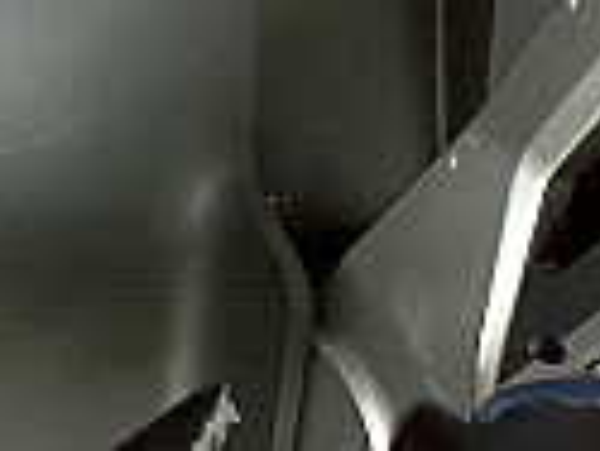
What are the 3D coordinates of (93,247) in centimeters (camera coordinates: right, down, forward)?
(-7.8, 0.8, 15.8)

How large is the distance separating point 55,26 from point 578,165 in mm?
182

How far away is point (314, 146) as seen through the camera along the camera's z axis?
0.257 m

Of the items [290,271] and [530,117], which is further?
[290,271]

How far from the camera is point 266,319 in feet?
0.563

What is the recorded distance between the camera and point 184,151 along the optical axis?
17.6cm

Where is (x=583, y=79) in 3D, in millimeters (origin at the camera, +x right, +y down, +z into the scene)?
(83, -43, 132)

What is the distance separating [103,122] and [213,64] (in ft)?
0.173

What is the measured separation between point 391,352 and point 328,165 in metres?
0.134

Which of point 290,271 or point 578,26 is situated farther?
point 290,271

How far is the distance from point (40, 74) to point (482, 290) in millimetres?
166

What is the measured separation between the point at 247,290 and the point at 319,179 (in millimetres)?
107

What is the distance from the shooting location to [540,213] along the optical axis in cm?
14.2

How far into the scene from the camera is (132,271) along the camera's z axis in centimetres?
16.7

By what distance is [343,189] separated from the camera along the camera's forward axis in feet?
0.897

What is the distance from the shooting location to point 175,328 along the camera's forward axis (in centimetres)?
17.7

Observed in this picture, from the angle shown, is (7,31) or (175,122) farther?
(175,122)

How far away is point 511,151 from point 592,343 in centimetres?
6.4

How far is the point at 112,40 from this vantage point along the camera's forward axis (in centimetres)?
15.6

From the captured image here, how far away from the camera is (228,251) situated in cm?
17.9

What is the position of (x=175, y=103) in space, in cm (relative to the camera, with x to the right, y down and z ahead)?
(-5.1, -4.9, 17.3)
